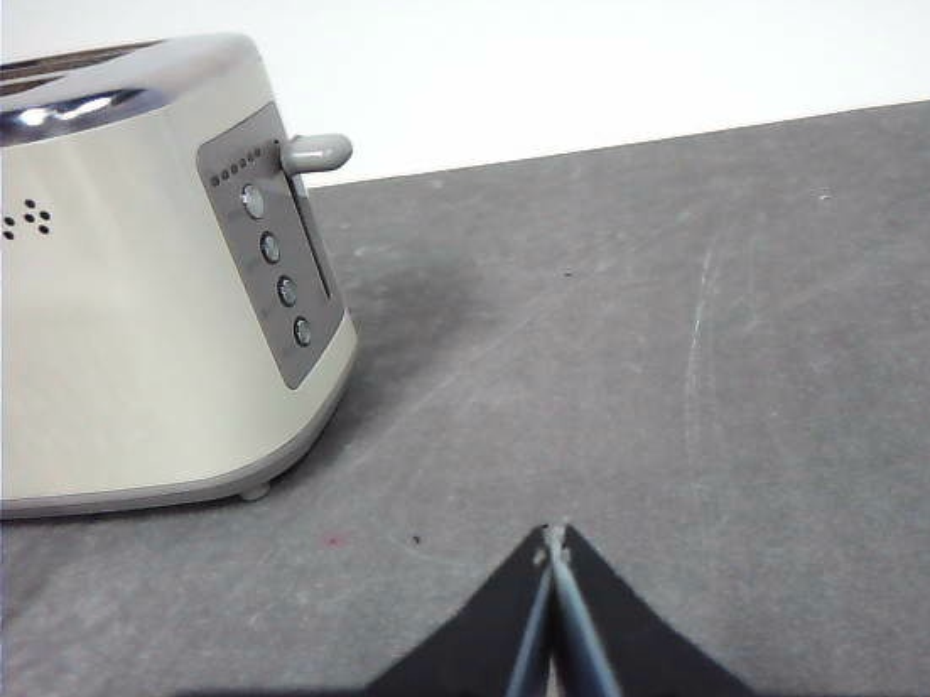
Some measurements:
- gap fingertips the toaster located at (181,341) (millimeters): 241
- hand move to the grey lever (millimeters; count right and up and forward as positive): (-110, 51, 256)
